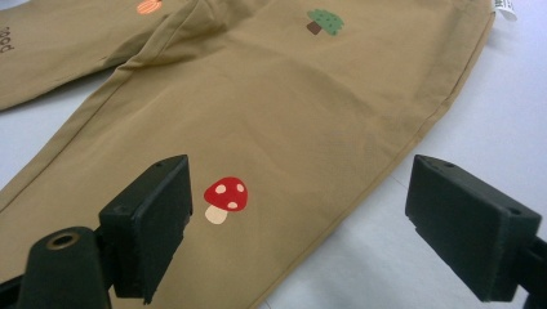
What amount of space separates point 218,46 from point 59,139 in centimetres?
12.6

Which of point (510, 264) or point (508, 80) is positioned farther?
point (508, 80)

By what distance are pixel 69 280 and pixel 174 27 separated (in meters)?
0.19

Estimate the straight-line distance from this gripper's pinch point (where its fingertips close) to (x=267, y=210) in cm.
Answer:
4.6

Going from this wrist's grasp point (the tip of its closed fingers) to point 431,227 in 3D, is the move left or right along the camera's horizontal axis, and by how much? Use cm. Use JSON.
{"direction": "right", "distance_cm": 3.9}

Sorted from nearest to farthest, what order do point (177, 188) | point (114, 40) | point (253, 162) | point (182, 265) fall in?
1. point (177, 188)
2. point (182, 265)
3. point (253, 162)
4. point (114, 40)

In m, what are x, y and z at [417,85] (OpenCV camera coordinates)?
(0.095, -0.045, 0.183)

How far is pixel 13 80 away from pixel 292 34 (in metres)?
0.22

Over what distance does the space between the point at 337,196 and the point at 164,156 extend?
0.341 ft

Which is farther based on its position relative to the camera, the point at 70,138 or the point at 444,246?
the point at 70,138

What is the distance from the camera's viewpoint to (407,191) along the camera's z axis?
0.496 feet

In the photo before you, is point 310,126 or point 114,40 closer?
point 310,126

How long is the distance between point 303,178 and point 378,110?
0.224 ft

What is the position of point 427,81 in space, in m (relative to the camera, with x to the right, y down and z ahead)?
(0.102, -0.048, 0.184)

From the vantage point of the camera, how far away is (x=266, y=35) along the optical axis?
22.1 centimetres

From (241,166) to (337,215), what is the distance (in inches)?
2.37

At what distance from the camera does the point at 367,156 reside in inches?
6.41

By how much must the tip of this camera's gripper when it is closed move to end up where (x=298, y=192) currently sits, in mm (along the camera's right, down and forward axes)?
(5, 14, 41)

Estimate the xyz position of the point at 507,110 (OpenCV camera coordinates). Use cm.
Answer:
(14.8, -2.8, 17.5)

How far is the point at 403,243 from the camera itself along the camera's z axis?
13.7cm

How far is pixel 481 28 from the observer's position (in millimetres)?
206

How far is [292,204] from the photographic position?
0.15m

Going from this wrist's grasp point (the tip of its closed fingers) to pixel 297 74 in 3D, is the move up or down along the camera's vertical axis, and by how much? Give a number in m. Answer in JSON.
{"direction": "up", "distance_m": 0.063}

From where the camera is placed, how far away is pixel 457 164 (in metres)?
0.16

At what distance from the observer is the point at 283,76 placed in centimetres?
19.7

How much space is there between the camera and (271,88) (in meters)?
0.19

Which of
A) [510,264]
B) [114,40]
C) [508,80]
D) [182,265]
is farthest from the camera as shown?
[114,40]
